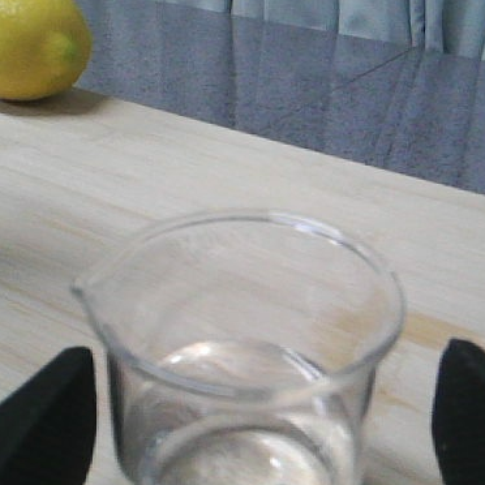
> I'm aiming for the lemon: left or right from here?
left
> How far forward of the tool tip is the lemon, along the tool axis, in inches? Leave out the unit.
8
